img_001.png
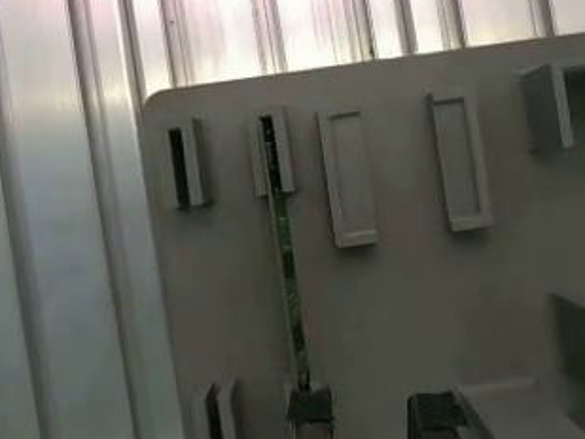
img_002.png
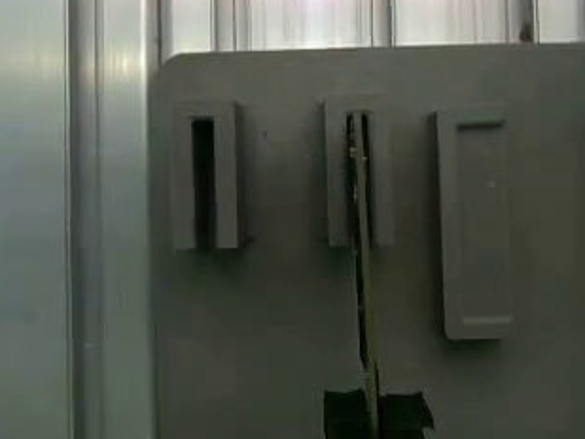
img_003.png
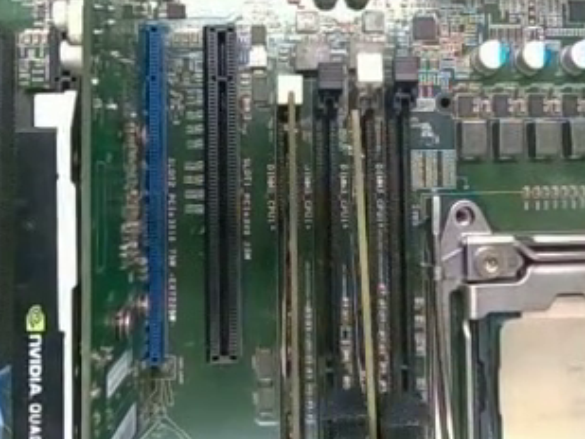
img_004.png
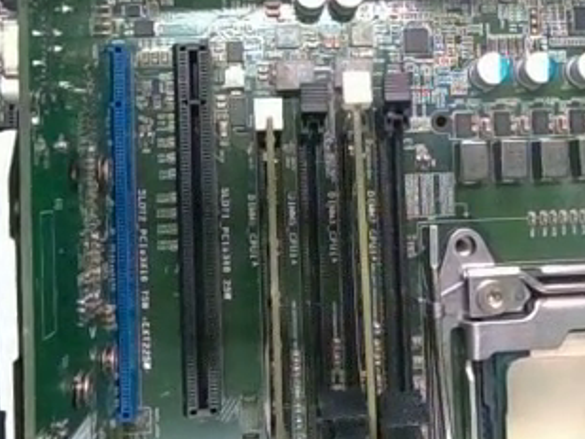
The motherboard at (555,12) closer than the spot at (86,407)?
No
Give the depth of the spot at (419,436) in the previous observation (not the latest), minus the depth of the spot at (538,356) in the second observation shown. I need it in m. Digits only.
-0.055
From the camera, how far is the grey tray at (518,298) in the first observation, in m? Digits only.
0.316
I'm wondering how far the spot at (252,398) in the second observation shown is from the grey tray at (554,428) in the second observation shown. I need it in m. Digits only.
0.079
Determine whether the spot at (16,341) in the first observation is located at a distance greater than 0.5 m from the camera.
No
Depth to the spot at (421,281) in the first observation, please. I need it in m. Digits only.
0.317
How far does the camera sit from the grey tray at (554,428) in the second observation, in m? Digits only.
0.200
